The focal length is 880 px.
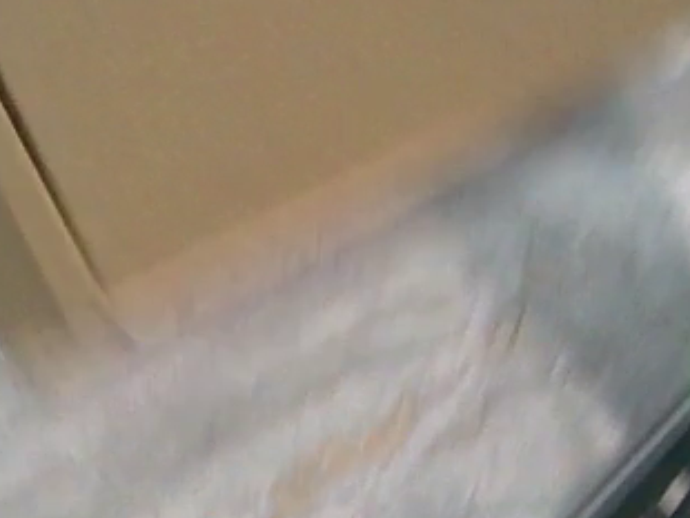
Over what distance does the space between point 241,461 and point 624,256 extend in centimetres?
16.2

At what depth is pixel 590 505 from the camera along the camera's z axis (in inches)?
12.15

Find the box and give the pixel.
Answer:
(321, 27)

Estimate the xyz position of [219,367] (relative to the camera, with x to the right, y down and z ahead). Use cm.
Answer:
(-2.9, 2.5, 20.0)

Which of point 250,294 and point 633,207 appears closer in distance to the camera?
point 250,294

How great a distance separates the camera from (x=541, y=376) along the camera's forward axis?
0.925ft

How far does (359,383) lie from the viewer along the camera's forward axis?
0.23 metres

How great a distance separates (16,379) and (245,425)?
5.9cm

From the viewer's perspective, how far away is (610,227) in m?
0.30

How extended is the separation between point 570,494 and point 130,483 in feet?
0.56

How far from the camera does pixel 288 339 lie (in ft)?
0.70

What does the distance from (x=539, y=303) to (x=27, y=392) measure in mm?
164

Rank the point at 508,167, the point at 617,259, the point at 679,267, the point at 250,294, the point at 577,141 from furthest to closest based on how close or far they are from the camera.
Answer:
1. the point at 679,267
2. the point at 617,259
3. the point at 577,141
4. the point at 508,167
5. the point at 250,294

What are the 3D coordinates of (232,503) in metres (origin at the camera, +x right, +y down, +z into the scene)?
(-0.027, 0.059, 0.206)

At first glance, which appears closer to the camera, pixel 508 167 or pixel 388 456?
pixel 388 456

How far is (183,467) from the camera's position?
0.20m

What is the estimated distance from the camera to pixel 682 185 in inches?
12.76

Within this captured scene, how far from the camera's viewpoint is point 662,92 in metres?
0.31
